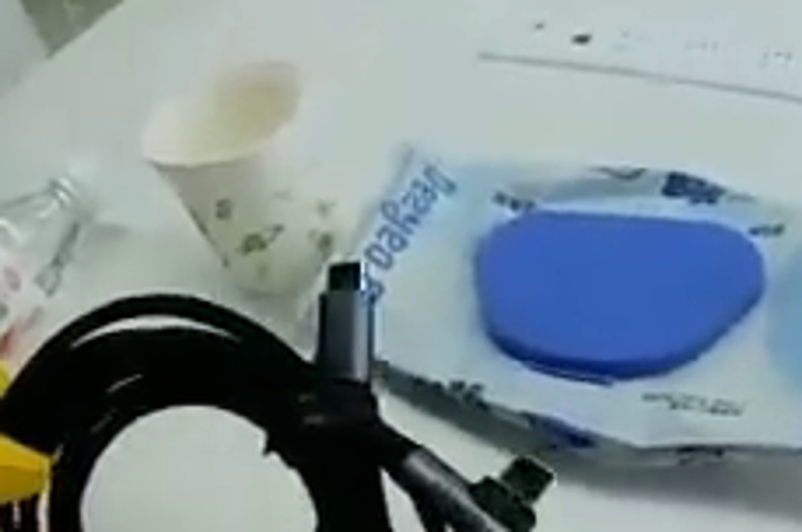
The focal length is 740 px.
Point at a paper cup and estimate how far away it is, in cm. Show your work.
Position in the image: (190, 138)
Edge pixels: (214, 80), (272, 296)
Size in the image = sqrt((272 - 214)^2 + (296 - 80)^2) = 224 px
Physical size: about 9.8 cm
Depth = focal length * physical size / size in the image = 740 * 9.8 / 224 = 32.4 cm
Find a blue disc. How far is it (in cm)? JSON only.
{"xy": [590, 295], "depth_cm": 24.7}
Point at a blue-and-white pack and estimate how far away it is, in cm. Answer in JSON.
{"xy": [800, 383], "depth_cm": 18.7}
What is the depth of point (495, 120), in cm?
36.6
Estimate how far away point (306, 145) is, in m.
0.281
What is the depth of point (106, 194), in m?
0.438
